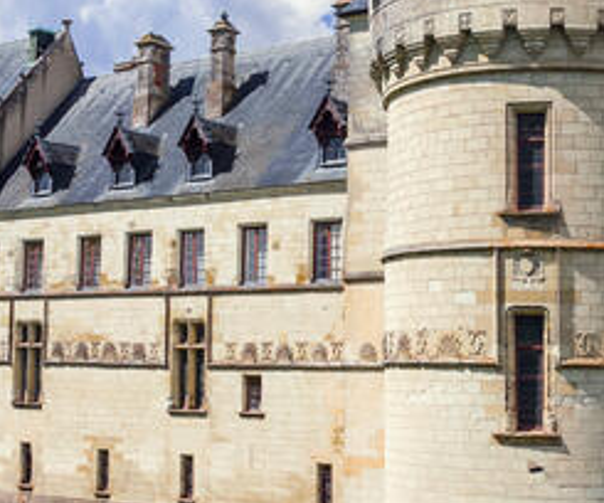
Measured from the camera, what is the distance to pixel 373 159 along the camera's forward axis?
29.1m

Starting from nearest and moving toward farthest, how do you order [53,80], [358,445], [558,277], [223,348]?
[558,277]
[358,445]
[223,348]
[53,80]

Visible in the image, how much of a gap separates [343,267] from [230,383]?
6.35 meters

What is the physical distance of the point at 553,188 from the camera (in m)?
23.0

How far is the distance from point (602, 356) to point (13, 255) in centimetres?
2379

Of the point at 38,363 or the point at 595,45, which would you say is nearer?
the point at 595,45

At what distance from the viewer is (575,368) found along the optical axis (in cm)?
2252

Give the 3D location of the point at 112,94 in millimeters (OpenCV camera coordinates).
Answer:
(-6475, -5399, 44267)

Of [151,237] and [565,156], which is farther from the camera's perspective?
[151,237]

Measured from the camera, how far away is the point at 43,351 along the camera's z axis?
39.9 m

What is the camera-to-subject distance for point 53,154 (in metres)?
41.1

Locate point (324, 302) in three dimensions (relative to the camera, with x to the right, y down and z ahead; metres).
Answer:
(0.59, 1.30, 32.71)

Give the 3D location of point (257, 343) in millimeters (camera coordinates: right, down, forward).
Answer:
(-1155, 2458, 34093)

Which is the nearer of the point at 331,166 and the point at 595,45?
the point at 595,45

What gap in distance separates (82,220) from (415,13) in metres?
17.8

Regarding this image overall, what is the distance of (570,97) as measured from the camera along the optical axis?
75.5 feet

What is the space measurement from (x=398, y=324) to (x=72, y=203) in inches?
688

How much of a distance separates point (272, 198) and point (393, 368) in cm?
1050

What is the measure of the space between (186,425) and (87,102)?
1421 cm

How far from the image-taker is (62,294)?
130 feet

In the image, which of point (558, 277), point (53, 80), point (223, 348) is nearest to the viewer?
point (558, 277)

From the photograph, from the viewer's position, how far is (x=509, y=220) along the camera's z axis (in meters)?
23.2

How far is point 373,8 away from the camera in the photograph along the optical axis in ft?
86.8
